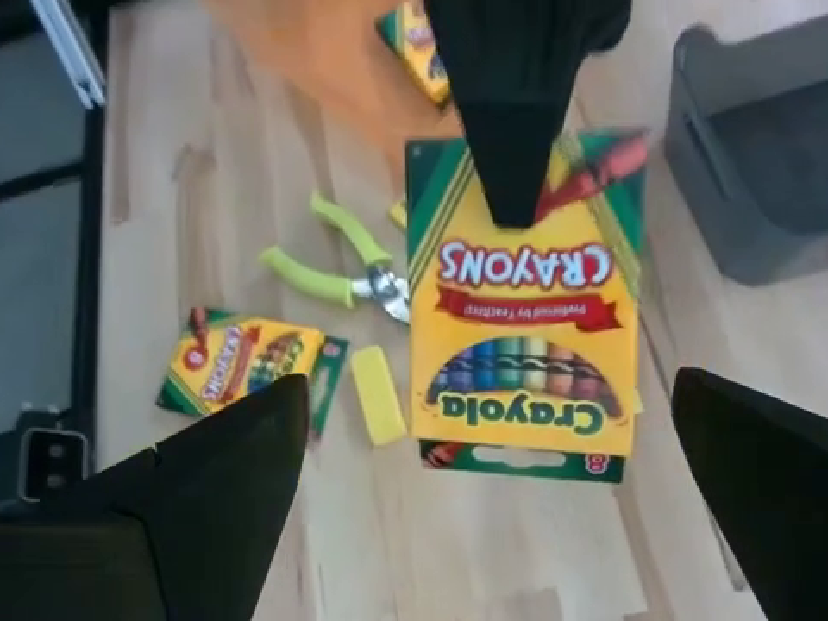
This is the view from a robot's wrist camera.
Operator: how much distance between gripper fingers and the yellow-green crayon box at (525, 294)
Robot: 5.6 centimetres.
